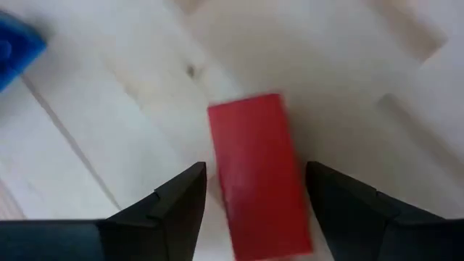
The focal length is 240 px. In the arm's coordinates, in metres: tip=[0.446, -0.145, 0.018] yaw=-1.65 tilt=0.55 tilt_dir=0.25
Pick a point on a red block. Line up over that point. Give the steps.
Red block: pixel (258, 174)
Where the gripper would land: (255, 173)
Offset right in the image ≈ 0.004 m
Offset up in the image ≈ -0.001 m
Image right, in the arm's axes = (cos(yaw), sin(yaw)) = (cos(-1.65), sin(-1.65)) = (-0.079, -0.997)
Image up, in the arm's axes = (-sin(yaw), cos(yaw)) = (0.997, -0.079)
Move = offset right · image right + offset up · image up = 0.004 · (-0.079, -0.997) + (-0.001) · (0.997, -0.079) = (-0.001, -0.004) m
Goal = tip + move = (0.446, -0.145) + (-0.001, -0.004) = (0.445, -0.149) m
Distance to move = √((-0.001)² + (-0.004)²) = 0.004 m
Lined up already (within 0.02 m)? 0.004 < 0.02, so yes
